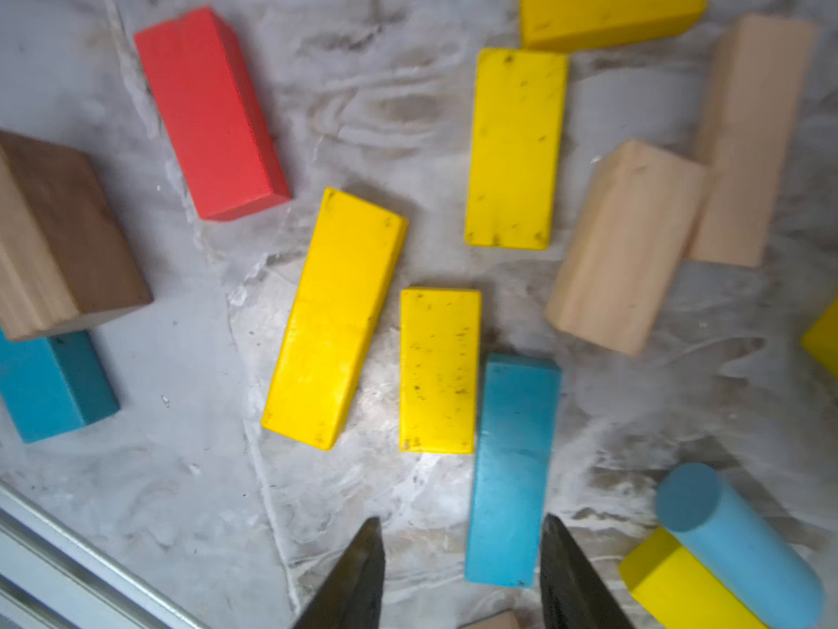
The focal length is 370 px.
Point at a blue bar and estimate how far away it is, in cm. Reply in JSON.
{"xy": [513, 467], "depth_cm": 14.5}
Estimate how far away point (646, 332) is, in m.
0.121
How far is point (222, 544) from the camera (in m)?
0.170
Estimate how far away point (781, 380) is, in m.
0.152
